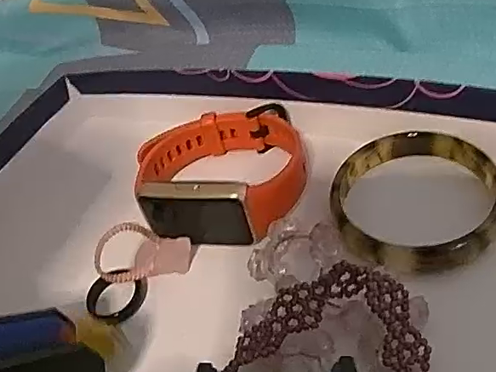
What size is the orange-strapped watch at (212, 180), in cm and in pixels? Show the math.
Physical span ≈ 6.1 cm
Endpoints: (135, 193), (307, 166)
Span in the image = sqrt((307 - 135)^2 + (193 - 166)^2) = 174 px
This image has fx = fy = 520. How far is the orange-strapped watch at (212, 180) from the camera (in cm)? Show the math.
Depth = focal length * physical span / span in the image = 520 * 6.1 / 174 = 18.2 cm
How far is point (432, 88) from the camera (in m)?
0.175
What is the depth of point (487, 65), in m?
0.242
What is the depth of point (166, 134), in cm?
21.1
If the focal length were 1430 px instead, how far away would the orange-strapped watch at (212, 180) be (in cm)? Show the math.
Depth = focal length * physical span / span in the image = 1430 * 6.1 / 174 = 50.1 cm
